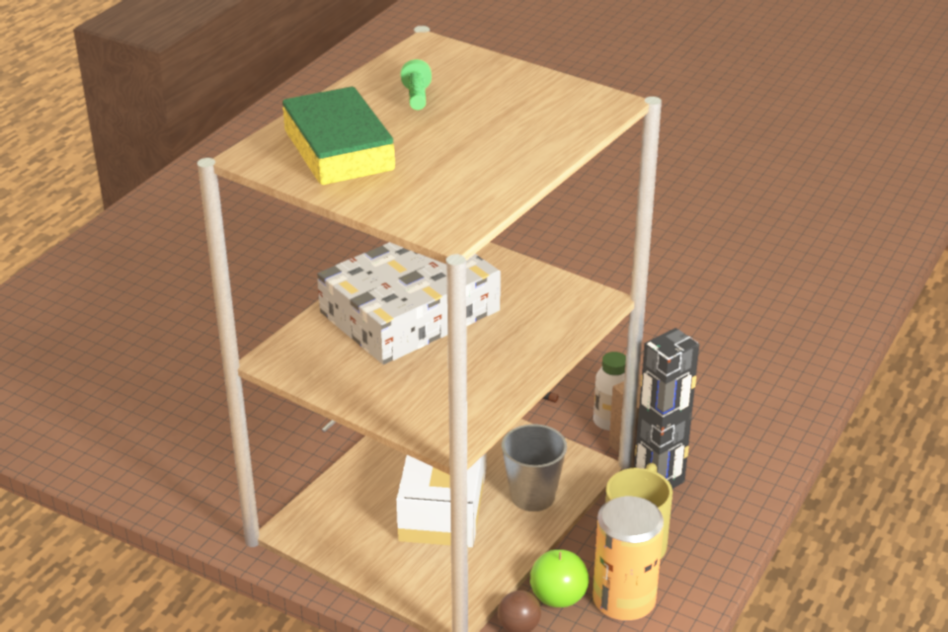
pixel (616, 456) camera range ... 1.80 m.
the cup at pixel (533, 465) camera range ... 1.66 m.
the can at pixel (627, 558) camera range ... 1.54 m.
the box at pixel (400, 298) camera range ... 1.55 m.
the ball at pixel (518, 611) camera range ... 1.55 m.
